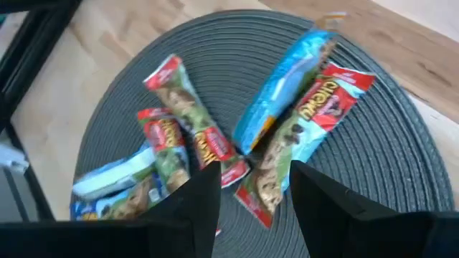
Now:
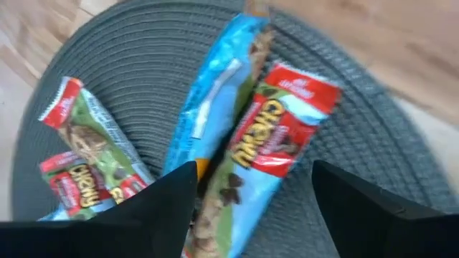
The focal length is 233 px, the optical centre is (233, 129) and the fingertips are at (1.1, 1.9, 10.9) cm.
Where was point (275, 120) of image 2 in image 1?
[331, 92]
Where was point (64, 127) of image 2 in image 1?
[164, 87]
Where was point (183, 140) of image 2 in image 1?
[265, 100]
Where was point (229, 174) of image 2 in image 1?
[293, 124]
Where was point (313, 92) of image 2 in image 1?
[355, 80]
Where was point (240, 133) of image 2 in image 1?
[306, 98]
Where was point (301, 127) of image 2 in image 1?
[347, 97]
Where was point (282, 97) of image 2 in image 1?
[336, 80]
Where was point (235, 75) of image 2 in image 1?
[305, 64]
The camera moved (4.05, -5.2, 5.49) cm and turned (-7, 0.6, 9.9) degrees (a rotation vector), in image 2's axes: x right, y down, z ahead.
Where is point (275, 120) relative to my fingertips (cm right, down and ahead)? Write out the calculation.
Match in image 1: (331, 92)
Lens distortion: small
Without the rotation = (331, 92) rotated by (7, -0.6, -9.9) degrees = (321, 46)
Shift in y = 46 - 120 = -74 px
Pixels from centre = 46 - 129 = -83 px
Depth = (focal length * move down - pixels from centre * move ahead) / shift = (233 * (-5.2) - (-83) * 5.49) / (-74) = (-1211.6 - (-455.67)) / (-74) = -755.93 / (-74) = 10.2 cm
Right of the camera = (x - centre x) * depth / focal length = (275 - 233) * 10.2 / 233 = 1.8 cm
Down from the camera = (y - centre y) * depth / focal length = (120 - 129) * 10.2 / 233 = -0.4 cm
From the fingertips = (right, down, depth) - fingertips = (1.8, -0.4, 10.2) - (1.1, 1.9, 10.9) = (0.7, -2.3, -0.7) cm
Between the fingers? no
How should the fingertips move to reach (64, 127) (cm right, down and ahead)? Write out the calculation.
Match in image 1: (164, 87)
Lens distortion: small
Without the rotation = (164, 87) rotated by (7, -0.6, -9.9) degrees = (151, 70)
Shift in x = 151 - 64 = 87 px
Pixels from centre = 151 - 233 = -82 px
Depth = (focal length * move right - pixels from centre * move ahead) / shift = (233 * 4.05 - (-82) * 5.49) / 87 = (943.65 - (-450.18)) / 87 = 1393.83 / 87 = 16.0 cm
Right of the camera ≈ -11.8 cm
Down from the camera ≈ -0.1 cm
From the fingertips = (right, down, depth) - fingertips = (-11.8, -0.1, 16.0) - (1.1, 1.9, 10.9) = (-12.9, -2.0, 5.1) cm
Between the fingers? no
